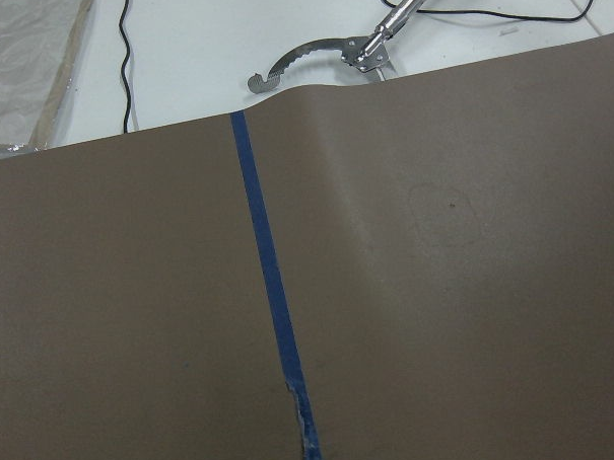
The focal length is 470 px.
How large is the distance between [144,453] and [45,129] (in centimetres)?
36.5

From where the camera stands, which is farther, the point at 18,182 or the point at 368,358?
the point at 18,182

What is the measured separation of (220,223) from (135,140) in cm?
9.9

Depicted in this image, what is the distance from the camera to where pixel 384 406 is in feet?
0.801

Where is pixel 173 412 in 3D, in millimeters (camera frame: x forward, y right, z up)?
(248, -71, -97)

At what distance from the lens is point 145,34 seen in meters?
0.554

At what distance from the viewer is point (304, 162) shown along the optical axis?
0.322m

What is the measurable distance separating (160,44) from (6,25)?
0.192 m

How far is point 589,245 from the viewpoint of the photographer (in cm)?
28.3

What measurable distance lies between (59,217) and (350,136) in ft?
0.670

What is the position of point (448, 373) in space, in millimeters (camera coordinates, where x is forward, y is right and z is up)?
(251, 75, -76)

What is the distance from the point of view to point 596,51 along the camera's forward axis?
36.1cm

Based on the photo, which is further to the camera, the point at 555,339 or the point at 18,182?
the point at 18,182

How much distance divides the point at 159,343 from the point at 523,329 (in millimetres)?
203

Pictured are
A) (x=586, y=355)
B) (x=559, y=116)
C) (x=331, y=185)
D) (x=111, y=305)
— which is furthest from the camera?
(x=559, y=116)

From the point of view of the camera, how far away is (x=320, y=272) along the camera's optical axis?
28.3cm

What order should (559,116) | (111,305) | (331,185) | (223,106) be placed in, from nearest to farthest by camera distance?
(111,305)
(331,185)
(559,116)
(223,106)

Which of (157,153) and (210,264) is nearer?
(210,264)

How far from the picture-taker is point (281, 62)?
497 mm

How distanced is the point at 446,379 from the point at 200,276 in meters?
0.151

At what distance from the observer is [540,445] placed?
0.232 m

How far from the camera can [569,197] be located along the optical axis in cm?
30.0

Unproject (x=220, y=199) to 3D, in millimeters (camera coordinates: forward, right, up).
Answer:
(312, -57, 20)
